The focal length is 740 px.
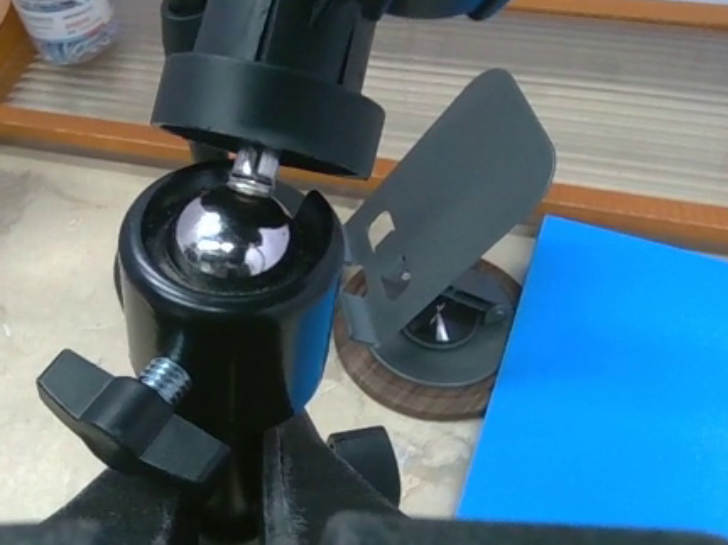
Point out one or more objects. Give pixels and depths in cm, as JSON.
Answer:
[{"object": "grey wooden-based holder", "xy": [448, 230], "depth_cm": 27.7}, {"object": "ball joint", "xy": [232, 238], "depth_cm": 8.7}]

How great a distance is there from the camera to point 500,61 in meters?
0.47

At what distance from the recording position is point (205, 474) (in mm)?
82

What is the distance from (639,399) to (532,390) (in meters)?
0.04

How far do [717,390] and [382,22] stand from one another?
302mm

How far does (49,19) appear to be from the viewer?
41.3 centimetres

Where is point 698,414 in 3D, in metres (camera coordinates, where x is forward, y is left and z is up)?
(0.320, -0.134, -0.058)

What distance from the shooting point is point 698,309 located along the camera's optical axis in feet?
1.14

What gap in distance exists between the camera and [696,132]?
1.449ft

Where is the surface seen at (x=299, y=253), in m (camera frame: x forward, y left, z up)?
(0.091, 0.008, 0.002)

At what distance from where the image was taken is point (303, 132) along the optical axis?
0.302 feet

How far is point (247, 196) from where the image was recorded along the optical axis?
90 millimetres

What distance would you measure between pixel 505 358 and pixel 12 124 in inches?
11.54

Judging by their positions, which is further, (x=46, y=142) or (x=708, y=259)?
(x=46, y=142)

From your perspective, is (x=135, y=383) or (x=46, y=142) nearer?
(x=135, y=383)

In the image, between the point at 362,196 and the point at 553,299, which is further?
the point at 362,196

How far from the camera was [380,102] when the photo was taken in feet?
1.48

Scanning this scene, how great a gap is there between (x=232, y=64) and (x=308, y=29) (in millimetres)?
11
